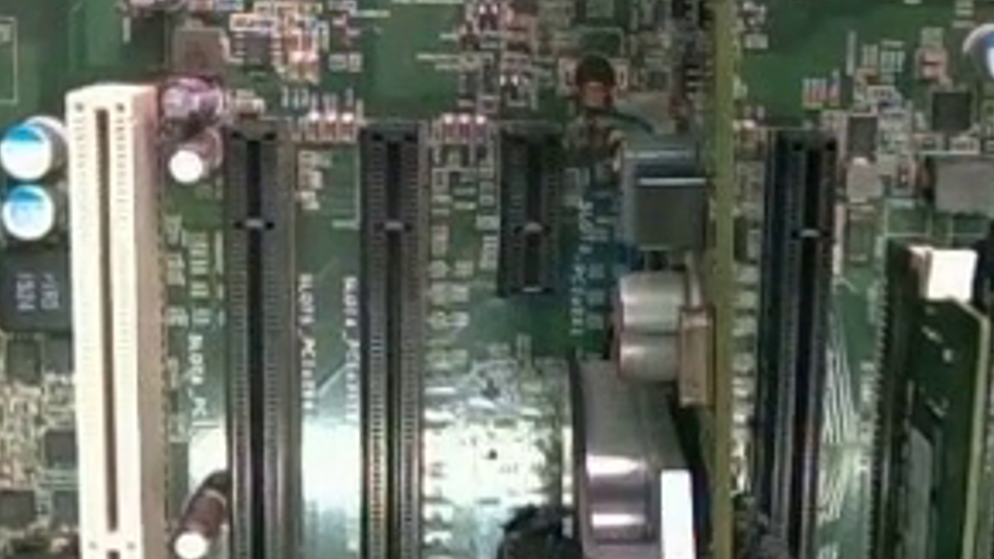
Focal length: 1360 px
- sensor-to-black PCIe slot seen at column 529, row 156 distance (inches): 8.0
